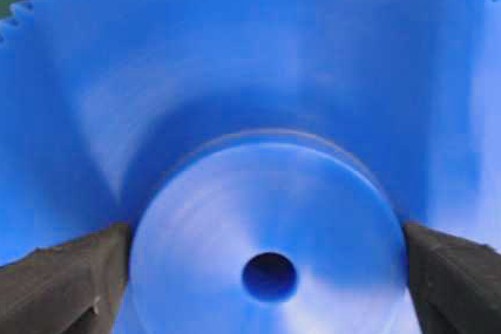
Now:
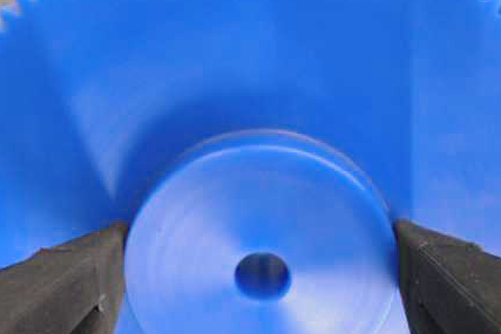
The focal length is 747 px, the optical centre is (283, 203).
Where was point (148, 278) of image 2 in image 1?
moved
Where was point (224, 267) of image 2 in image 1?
moved
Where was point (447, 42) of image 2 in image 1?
out of view
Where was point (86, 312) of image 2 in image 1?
on the gripper
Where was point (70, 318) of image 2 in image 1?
on the gripper
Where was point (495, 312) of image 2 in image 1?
on the gripper
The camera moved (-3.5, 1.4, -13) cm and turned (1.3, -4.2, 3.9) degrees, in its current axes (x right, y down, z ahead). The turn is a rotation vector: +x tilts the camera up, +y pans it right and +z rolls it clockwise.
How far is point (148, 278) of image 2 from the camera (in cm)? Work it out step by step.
Same point in image 1: it moved, so can't triangulate
Depth: about 15.9 cm
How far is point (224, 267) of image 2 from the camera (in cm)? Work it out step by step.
Same point in image 1: it moved, so can't triangulate
Depth: about 16.1 cm
